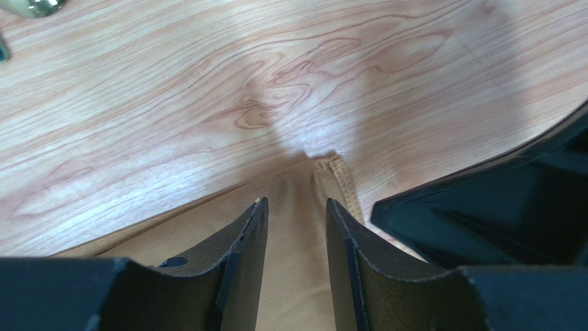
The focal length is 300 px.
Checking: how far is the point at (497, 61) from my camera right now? approximately 18.2 cm
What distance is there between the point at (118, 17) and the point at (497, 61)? approximately 21.4 cm
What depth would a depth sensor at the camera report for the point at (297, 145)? approximately 17.4 cm
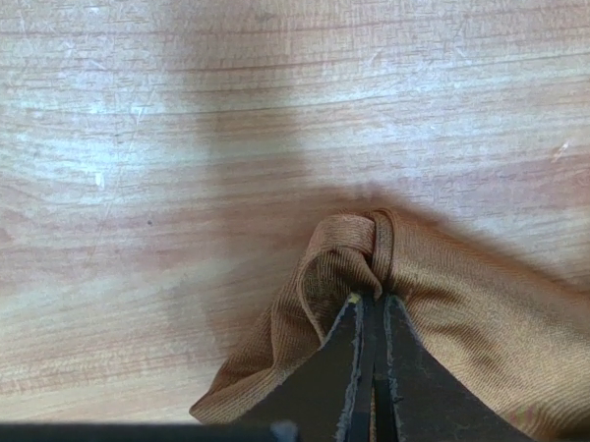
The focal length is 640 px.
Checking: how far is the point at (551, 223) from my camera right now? approximately 15.2 cm
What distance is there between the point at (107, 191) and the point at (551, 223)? approximately 10.4 cm
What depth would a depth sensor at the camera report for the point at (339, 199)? approximately 14.6 cm
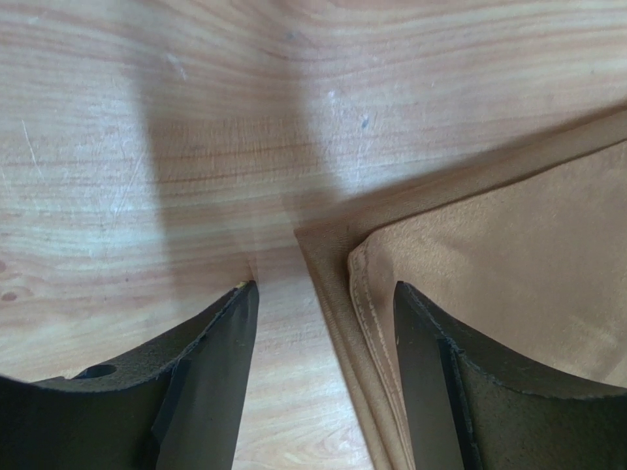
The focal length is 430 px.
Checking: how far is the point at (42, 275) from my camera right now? approximately 13.6 cm
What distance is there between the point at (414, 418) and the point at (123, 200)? approximately 10.7 cm
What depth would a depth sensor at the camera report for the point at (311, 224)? approximately 14.8 cm
